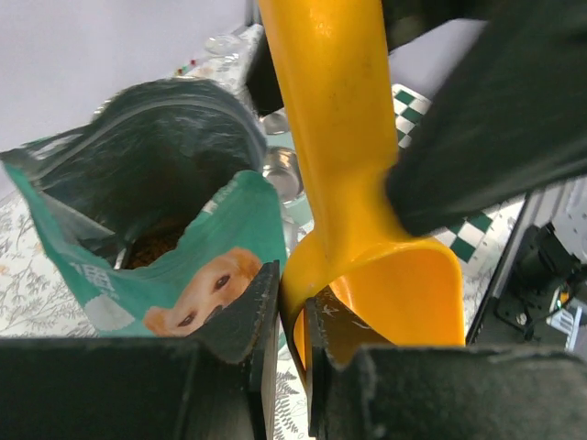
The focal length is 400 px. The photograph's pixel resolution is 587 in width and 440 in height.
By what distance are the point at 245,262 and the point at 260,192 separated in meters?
0.072

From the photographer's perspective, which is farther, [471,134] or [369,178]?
[369,178]

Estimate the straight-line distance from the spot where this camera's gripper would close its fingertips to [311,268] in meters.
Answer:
0.039

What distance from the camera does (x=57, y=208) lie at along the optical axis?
255 millimetres

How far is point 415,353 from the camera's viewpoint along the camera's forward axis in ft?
0.108

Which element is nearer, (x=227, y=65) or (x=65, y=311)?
(x=65, y=311)

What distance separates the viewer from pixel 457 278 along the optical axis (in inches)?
4.80

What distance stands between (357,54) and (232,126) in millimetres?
195

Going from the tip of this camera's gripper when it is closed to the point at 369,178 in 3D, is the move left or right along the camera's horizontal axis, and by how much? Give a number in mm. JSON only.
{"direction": "right", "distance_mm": 19}

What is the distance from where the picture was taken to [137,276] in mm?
209

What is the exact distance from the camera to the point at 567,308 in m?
0.602

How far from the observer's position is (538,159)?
6.1 centimetres

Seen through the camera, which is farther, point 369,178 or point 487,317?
point 487,317

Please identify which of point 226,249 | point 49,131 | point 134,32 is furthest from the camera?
point 134,32

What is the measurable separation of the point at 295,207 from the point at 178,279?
39.9 centimetres

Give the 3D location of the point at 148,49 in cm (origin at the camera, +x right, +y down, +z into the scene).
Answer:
(-27.7, -32.6, 75.3)

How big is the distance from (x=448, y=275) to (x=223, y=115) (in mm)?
190

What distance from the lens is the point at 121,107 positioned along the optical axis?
0.241 metres

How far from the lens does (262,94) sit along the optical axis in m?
0.124

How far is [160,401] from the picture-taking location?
0.033m

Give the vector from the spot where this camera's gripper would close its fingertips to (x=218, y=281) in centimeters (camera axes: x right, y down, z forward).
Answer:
(-5.4, 2.5, 14.0)

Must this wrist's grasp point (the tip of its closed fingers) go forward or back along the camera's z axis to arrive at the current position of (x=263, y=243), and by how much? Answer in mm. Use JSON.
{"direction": "forward", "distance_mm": 134}

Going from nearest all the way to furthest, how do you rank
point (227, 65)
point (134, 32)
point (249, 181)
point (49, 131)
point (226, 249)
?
point (249, 181) → point (226, 249) → point (49, 131) → point (134, 32) → point (227, 65)

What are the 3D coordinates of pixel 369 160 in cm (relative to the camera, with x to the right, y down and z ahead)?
(1.8, -1.4, 9.2)

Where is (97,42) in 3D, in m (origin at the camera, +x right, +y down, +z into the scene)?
(-0.323, -0.293, 0.651)

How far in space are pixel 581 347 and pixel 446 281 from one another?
0.611m

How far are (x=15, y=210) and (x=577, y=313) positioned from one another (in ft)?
2.942
